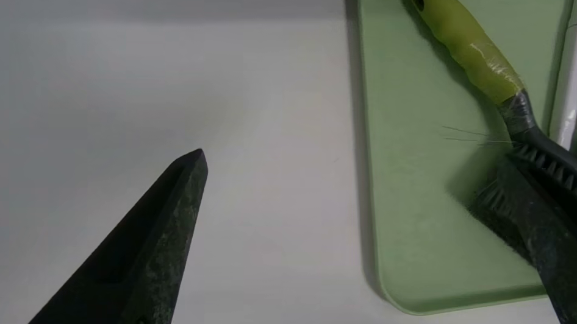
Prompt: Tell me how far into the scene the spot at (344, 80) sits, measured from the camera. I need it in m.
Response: 0.294m.

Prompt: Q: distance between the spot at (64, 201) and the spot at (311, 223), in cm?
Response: 16.7cm.

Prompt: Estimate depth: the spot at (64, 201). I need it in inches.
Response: 10.6in.

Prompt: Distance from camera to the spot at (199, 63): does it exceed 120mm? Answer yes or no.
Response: Yes.

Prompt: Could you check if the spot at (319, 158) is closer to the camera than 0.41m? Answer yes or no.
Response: Yes.

